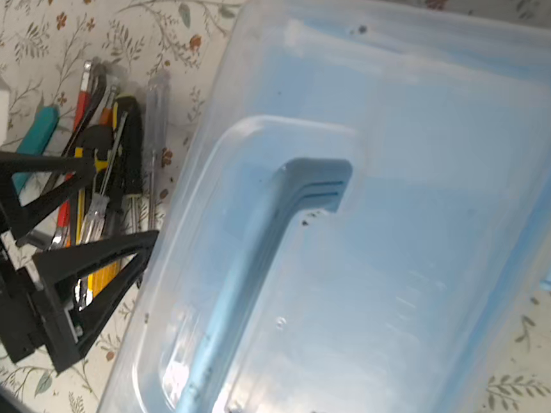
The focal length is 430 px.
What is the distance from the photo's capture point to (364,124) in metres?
0.18

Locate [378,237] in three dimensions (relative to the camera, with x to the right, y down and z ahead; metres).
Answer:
(0.036, 0.011, 0.174)

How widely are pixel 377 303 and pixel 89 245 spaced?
0.14 metres

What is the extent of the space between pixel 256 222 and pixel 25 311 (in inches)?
5.68

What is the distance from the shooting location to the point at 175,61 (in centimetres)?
35.7

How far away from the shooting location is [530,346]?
0.27 metres

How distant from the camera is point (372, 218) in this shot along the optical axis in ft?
0.57

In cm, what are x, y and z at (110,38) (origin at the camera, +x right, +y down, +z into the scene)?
(-15.8, -15.1, 38.4)

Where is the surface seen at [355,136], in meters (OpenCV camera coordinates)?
(0.028, -0.026, 0.177)

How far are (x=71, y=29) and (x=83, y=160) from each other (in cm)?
18.9

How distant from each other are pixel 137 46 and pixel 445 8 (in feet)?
0.79

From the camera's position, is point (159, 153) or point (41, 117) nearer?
point (159, 153)

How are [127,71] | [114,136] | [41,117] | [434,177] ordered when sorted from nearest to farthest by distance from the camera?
[434,177], [114,136], [127,71], [41,117]

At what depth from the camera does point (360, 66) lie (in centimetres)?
17.6

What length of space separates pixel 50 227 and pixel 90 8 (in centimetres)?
21.2

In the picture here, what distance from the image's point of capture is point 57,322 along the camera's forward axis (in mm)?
201

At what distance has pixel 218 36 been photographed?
0.34 m

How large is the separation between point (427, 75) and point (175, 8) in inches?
10.34

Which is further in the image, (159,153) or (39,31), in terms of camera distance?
(39,31)

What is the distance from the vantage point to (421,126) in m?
0.17

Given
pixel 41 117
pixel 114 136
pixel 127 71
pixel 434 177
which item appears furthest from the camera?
pixel 41 117

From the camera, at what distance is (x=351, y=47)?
0.18 metres

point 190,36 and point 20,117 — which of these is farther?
point 20,117
